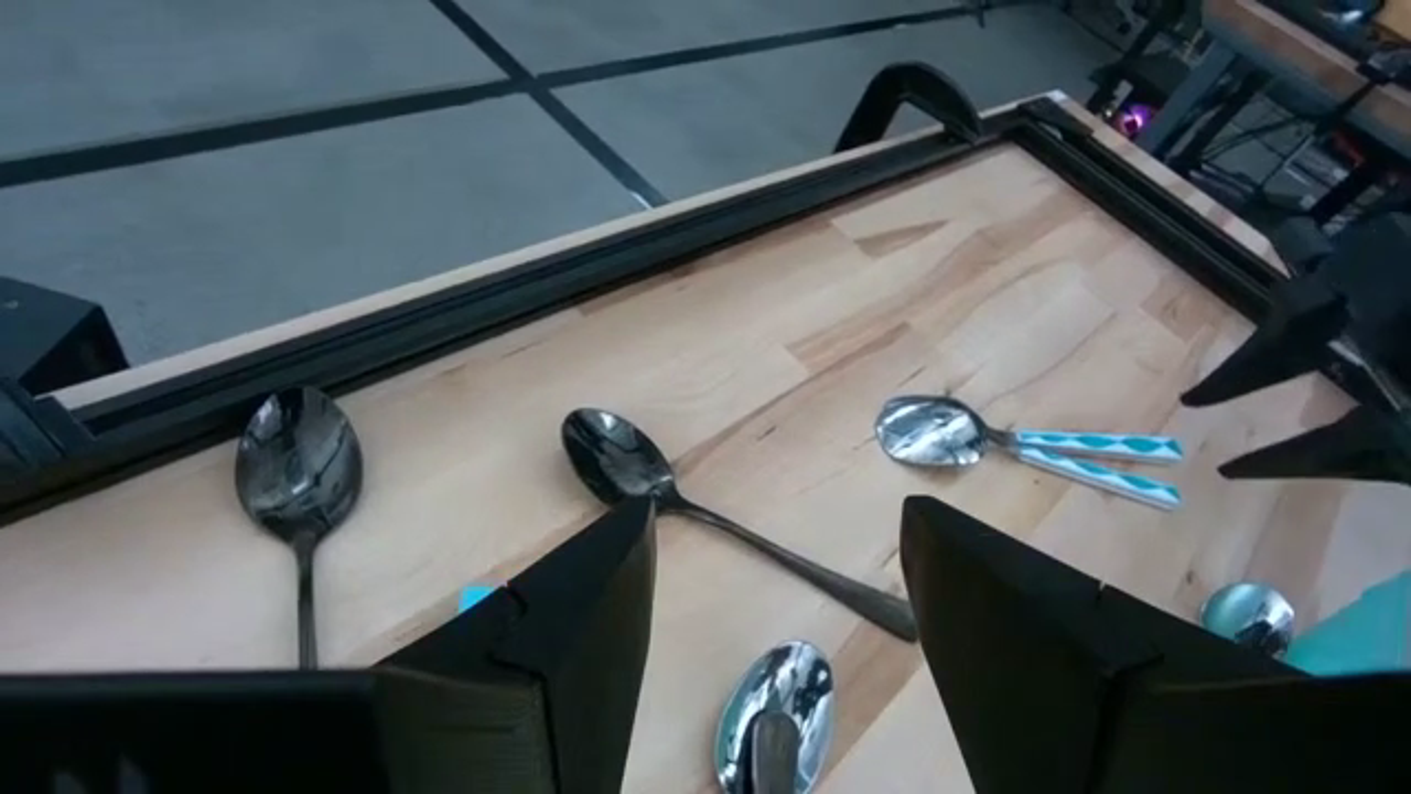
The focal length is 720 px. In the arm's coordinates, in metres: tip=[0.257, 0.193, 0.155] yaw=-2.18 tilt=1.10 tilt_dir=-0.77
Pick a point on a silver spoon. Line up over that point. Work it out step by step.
Silver spoon: pixel (785, 684)
Where the gripper would land: (589, 785)
Offset right in the picture ≈ 0.062 m
Offset up in the picture ≈ 0.032 m
Picture right, in the arm's axes = (cos(yaw), sin(yaw)) = (cos(-2.18), sin(-2.18)) = (-0.572, -0.820)
Picture up, in the arm's axes = (-sin(yaw), cos(yaw)) = (0.820, -0.572)
Move = offset right * picture right + offset up * picture up = 0.062 * (-0.572, -0.820) + 0.032 * (0.820, -0.572) = (-0.009, -0.069) m
Target = tip + move = (0.257, 0.193) + (-0.009, -0.069) = (0.248, 0.124) m
Length of the move = sqrt((-0.009)^2 + (-0.069)^2) = 0.070 m
Lined up before the move (within 0.02 m)? 0.070 >= 0.02, so no
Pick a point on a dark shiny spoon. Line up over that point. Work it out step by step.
Dark shiny spoon: pixel (620, 462)
Where the gripper would land: (589, 785)
Offset right in the picture ≈ -0.004 m
Offset up in the picture ≈ 0.111 m
Picture right, in the arm's axes = (cos(yaw), sin(yaw)) = (cos(-2.18), sin(-2.18)) = (-0.572, -0.820)
Picture up, in the arm's axes = (-sin(yaw), cos(yaw)) = (0.820, -0.572)
Move = offset right * picture right + offset up * picture up = -0.004 * (-0.572, -0.820) + 0.111 * (0.820, -0.572) = (0.093, -0.060) m
Target = tip + move = (0.257, 0.193) + (0.093, -0.060) = (0.350, 0.133) m
Length of the move = sqrt(0.093^2 + (-0.060)^2) = 0.111 m
Lined up before the move (within 0.02 m)? 0.111 >= 0.02, so no
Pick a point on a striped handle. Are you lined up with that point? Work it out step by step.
Striped handle: pixel (1149, 492)
Where the gripper would land: (589, 785)
Offset right in the picture ≈ 0.294 m
Offset up in the picture ≈ 0.167 m
Picture right, in the arm's axes = (cos(yaw), sin(yaw)) = (cos(-2.18), sin(-2.18)) = (-0.572, -0.820)
Picture up, in the arm's axes = (-sin(yaw), cos(yaw)) = (0.820, -0.572)
Move = offset right * picture right + offset up * picture up = 0.294 * (-0.572, -0.820) + 0.167 * (0.820, -0.572) = (-0.031, -0.337) m
Target = tip + move = (0.257, 0.193) + (-0.031, -0.337) = (0.226, -0.144) m
Length of the move = sqrt((-0.031)^2 + (-0.337)^2) = 0.338 m
Lined up (within 0.02 m)? 0.338 >= 0.02, so no
